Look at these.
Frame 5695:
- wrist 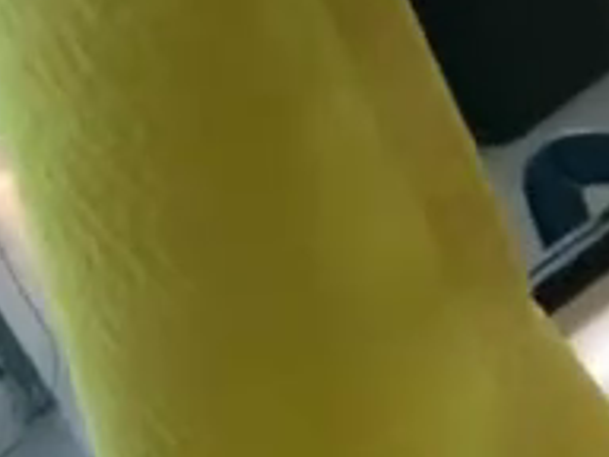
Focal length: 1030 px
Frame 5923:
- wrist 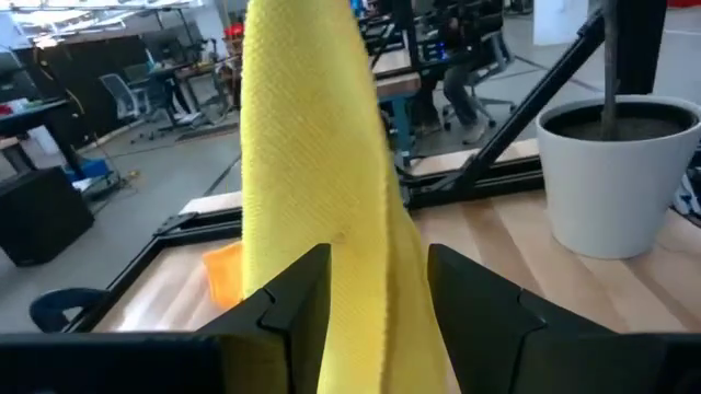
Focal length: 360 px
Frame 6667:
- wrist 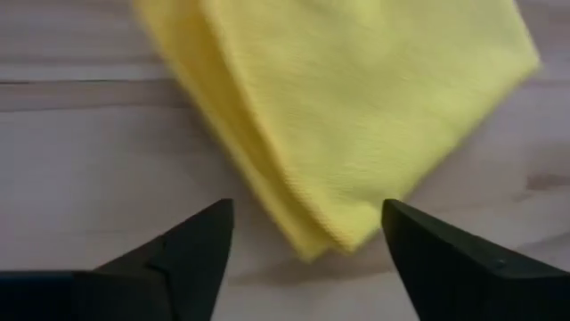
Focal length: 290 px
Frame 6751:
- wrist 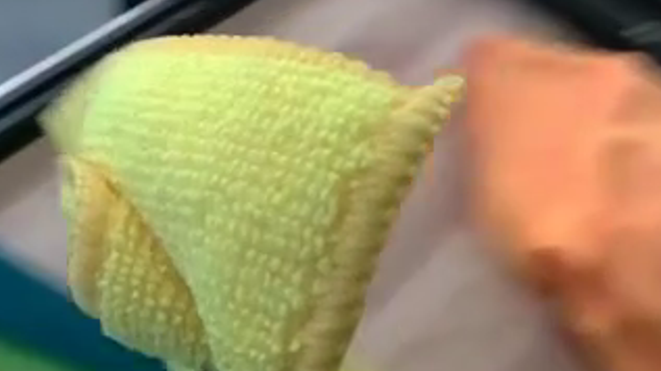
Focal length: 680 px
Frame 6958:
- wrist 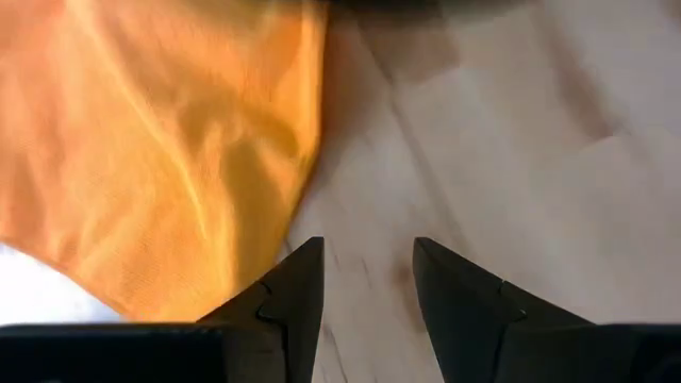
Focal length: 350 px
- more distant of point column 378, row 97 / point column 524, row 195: point column 378, row 97
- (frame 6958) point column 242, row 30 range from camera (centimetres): 17.7
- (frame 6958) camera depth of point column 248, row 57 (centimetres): 17.7
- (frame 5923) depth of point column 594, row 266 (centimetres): 36.5
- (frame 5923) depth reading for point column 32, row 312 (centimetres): 46.7
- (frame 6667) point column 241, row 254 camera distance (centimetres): 15.9
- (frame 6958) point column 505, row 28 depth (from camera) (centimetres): 17.7
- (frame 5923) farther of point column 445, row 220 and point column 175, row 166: point column 175, row 166
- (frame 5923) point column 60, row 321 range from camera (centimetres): 47.3
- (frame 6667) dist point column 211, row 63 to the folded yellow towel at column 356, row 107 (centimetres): 7.5
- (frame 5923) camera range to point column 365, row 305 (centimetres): 12.5
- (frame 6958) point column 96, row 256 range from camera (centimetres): 18.6
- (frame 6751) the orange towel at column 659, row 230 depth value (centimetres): 34.2
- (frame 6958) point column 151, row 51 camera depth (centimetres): 18.0
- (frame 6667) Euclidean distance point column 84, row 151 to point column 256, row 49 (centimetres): 9.0
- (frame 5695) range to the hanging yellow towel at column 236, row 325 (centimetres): 9.9
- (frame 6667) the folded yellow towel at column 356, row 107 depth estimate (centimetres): 15.1
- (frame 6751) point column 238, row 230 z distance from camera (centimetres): 8.3
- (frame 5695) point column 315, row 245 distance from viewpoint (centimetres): 9.9
